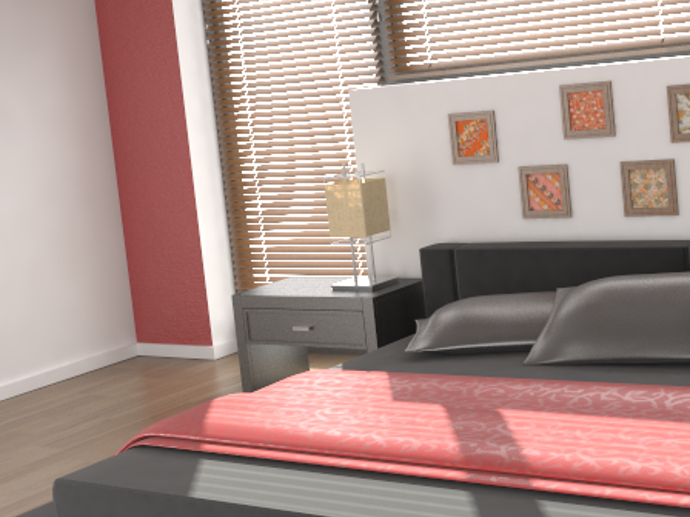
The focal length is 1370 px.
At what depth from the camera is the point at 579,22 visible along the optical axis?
5.28 m

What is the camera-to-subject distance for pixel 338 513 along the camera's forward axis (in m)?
3.09

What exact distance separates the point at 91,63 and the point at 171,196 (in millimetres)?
755

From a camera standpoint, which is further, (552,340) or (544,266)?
(544,266)

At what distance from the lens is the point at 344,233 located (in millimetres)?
5382

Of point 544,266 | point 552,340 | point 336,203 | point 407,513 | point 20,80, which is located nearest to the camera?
point 407,513

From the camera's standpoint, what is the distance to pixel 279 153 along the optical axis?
6224mm

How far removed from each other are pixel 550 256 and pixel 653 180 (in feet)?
1.48

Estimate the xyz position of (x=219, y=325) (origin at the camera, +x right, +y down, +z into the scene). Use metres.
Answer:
(-0.60, 0.32, 6.48)

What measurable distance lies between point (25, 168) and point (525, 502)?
373cm

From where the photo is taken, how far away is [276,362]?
5.75 meters

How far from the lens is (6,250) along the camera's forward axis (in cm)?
605

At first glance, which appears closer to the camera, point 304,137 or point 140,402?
point 140,402

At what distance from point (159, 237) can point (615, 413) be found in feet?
11.1

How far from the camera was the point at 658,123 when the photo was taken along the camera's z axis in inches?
192

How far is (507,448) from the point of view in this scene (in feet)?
10.7

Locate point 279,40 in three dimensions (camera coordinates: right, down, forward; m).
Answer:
(-0.30, -0.98, 6.14)

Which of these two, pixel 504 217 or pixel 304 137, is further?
pixel 304 137

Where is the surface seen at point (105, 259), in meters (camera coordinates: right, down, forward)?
(-1.16, 0.00, 6.55)

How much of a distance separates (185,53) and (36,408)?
5.80 feet

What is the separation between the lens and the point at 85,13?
6.45m

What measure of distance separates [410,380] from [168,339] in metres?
2.68

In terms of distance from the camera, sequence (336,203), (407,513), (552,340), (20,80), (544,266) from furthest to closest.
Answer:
(20,80) > (336,203) > (544,266) > (552,340) > (407,513)
